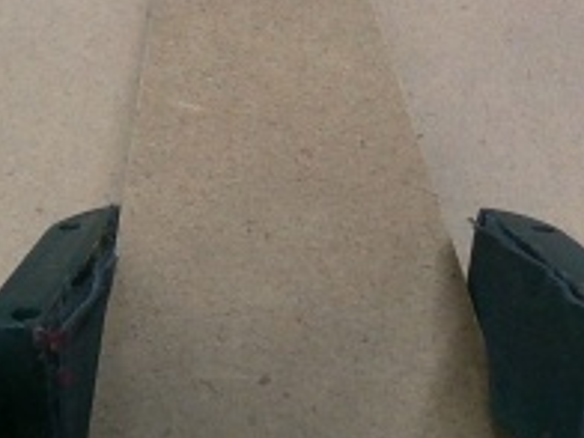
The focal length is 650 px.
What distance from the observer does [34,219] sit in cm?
11.1

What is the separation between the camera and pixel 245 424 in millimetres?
78

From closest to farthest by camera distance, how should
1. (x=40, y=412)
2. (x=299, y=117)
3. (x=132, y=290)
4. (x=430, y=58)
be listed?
(x=40, y=412) < (x=132, y=290) < (x=299, y=117) < (x=430, y=58)

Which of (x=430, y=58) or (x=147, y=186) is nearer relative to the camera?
(x=147, y=186)

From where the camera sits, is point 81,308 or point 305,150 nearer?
point 81,308

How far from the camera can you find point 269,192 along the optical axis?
0.10 metres

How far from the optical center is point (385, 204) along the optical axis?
0.330 ft

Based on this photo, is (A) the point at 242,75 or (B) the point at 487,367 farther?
(A) the point at 242,75

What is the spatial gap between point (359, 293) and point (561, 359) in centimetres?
2.7

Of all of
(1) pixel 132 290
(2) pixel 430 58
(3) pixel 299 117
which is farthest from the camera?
(2) pixel 430 58

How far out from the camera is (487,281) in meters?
0.09

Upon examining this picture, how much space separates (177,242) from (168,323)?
0.042 ft

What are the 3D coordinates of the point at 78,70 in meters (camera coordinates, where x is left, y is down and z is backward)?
(0.043, -0.030, -0.128)

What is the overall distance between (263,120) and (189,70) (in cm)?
1.8

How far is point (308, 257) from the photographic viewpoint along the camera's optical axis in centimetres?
9.3

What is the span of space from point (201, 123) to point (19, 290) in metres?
0.04

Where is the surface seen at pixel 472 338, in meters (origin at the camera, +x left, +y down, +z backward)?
(-0.025, 0.016, -0.090)

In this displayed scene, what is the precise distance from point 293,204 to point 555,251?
0.119 ft

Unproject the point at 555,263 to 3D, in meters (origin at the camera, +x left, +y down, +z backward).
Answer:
(-0.031, 0.005, -0.080)

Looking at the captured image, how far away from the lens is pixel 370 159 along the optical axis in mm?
105

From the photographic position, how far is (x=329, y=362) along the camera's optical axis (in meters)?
0.09

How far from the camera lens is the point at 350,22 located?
136 mm
